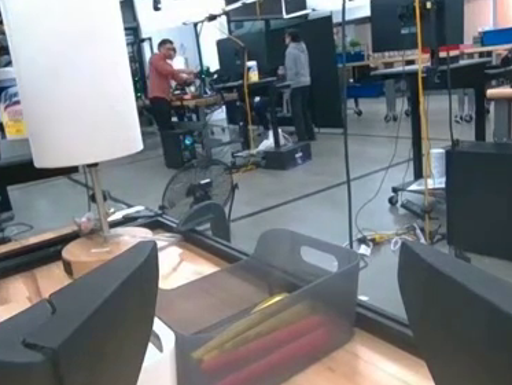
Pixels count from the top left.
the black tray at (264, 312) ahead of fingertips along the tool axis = 20.3 centimeters
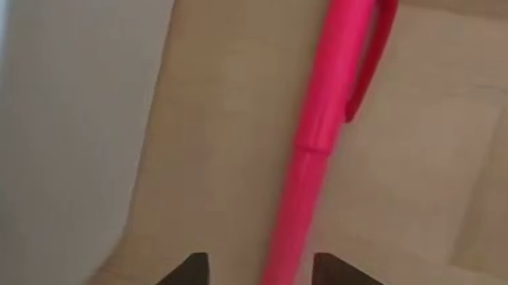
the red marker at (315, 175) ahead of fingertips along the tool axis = 2.1 centimeters
